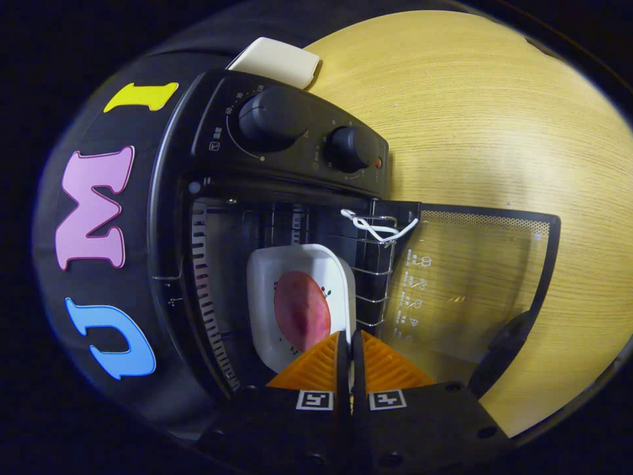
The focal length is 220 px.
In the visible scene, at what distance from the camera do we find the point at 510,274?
12.3 cm

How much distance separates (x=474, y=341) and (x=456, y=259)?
3.79 inches

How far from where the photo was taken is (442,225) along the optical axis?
166 mm

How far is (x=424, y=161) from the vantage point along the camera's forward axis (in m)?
0.178

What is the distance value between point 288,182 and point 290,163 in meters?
0.013

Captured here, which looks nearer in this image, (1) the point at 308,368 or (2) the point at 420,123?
(1) the point at 308,368

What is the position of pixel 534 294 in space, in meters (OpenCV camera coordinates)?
(0.181, 0.054, 0.105)

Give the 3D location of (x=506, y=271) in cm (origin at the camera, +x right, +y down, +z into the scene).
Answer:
(15.6, 3.1, 12.6)

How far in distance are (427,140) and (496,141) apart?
2.77 inches

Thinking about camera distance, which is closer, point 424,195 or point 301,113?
point 301,113

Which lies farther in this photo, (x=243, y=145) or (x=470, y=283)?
(x=470, y=283)

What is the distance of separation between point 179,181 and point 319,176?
8.2 centimetres

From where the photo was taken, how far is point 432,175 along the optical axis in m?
0.175

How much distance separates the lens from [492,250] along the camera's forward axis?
0.137m

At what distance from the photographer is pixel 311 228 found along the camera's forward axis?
0.239 meters

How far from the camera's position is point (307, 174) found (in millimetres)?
123

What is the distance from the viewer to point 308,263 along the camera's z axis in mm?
181

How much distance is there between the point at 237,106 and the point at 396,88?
209 mm

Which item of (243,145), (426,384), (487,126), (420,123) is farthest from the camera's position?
(420,123)

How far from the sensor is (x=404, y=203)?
0.519 ft

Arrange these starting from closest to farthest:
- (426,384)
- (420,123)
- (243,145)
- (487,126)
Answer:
(426,384)
(243,145)
(487,126)
(420,123)

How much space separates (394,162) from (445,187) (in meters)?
0.061

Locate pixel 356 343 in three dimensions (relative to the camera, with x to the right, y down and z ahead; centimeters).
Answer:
(2.3, 7.6, 11.8)
